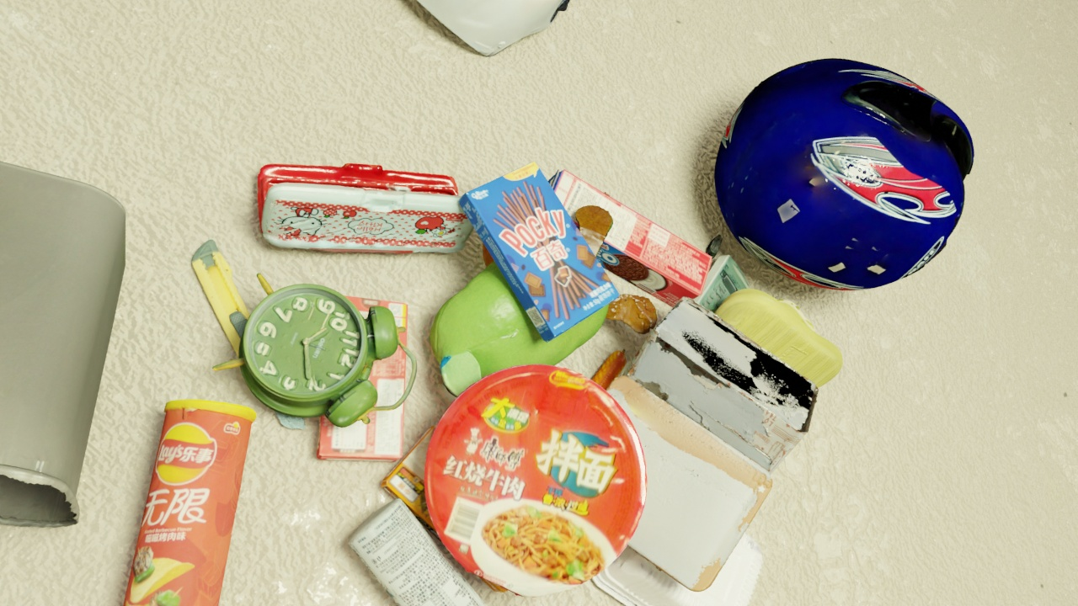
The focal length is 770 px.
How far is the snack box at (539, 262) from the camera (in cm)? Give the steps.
Endpoints: (495, 178), (582, 320)
True span: about 15.7 cm
Apparent span = sqrt((582 - 495)^2 + (320 - 178)^2) = 167 px
Distance = focal length * true span / apparent span = 770 * 15.7 / 167 = 72.4 cm
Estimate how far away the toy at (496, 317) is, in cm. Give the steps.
Endpoints: (440, 377), (650, 301)
True span: about 22.6 cm
Apparent span = sqrt((650 - 440)^2 + (377 - 301)^2) = 223 px
Distance = focal length * true span / apparent span = 770 * 22.6 / 223 = 78.0 cm
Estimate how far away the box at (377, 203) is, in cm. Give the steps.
Endpoints: (257, 215), (466, 216)
True span: about 19.9 cm
Apparent span = sqrt((466 - 257)^2 + (216 - 215)^2) = 209 px
Distance = focal length * true span / apparent span = 770 * 19.9 / 209 = 73.3 cm
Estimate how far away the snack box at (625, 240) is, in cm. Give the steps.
Endpoints: (549, 181), (707, 275)
True span: about 20.7 cm
Apparent span = sqrt((707 - 549)^2 + (275 - 181)^2) = 184 px
Distance = focal length * true span / apparent span = 770 * 20.7 / 184 = 86.6 cm
